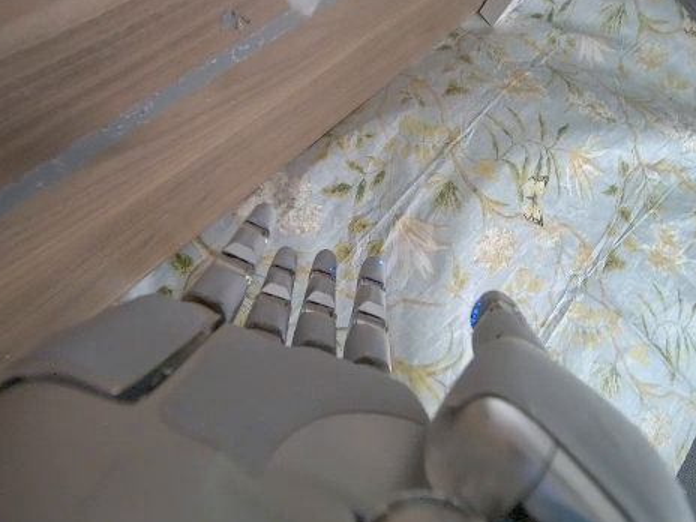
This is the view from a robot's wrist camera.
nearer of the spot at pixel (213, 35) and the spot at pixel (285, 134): The spot at pixel (213, 35).
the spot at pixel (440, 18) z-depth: 586 mm.
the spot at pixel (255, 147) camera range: 411 mm.
